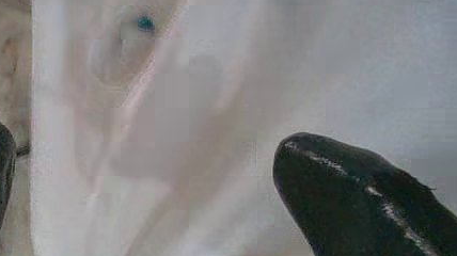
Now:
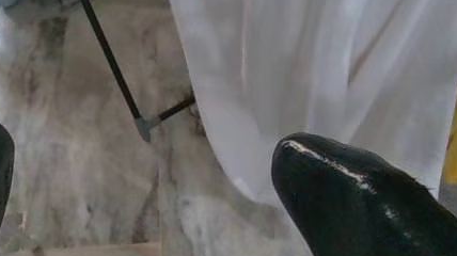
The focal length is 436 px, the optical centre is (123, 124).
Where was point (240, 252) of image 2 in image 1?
out of view
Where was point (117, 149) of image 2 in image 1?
out of view
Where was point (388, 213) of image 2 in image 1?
on the gripper
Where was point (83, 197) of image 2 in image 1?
out of view
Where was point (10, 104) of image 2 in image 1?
out of view
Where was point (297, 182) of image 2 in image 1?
on the gripper
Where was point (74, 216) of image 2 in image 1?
out of view
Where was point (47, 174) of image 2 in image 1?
out of view
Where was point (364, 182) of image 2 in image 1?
on the gripper
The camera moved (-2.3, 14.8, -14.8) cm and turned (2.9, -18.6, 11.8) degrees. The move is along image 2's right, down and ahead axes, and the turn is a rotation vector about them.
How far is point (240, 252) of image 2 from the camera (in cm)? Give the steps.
Same point in image 1: out of view, so can't triangulate
Depth by eye ≈ 81.7 cm
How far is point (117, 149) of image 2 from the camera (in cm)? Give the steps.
Same point in image 1: out of view, so can't triangulate
Depth by eye ≈ 103.9 cm
